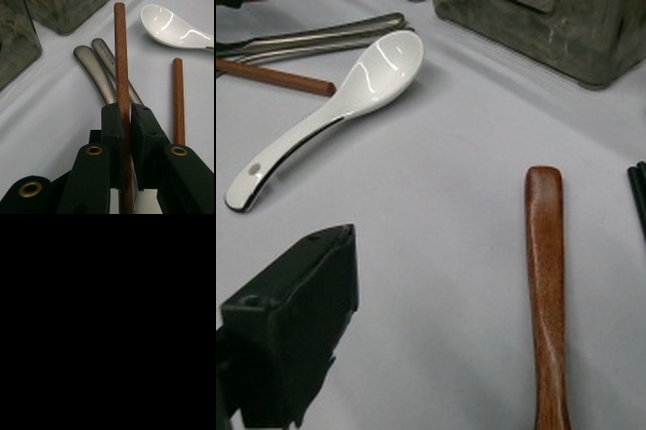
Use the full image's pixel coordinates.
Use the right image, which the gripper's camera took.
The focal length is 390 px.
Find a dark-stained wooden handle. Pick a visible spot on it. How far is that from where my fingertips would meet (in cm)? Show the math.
Where the fingertips would meet: at (504, 245), depth ≈ 11.2 cm
Dark-stained wooden handle: at (542, 269), depth ≈ 14.0 cm
Ahead = object depth − fingertip depth = 14.0 − 11.2 = 2.8 cm
Right of the fingertips ≈ 1.6 cm
Down from the fingertips ≈ 1.1 cm
Straight-line distance = √(ahead² + right² + down²) = √(2.8² + 1.6² + 1.1²) = 3.4 cm
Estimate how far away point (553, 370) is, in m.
0.116
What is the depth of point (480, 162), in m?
0.184
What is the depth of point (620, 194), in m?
0.166
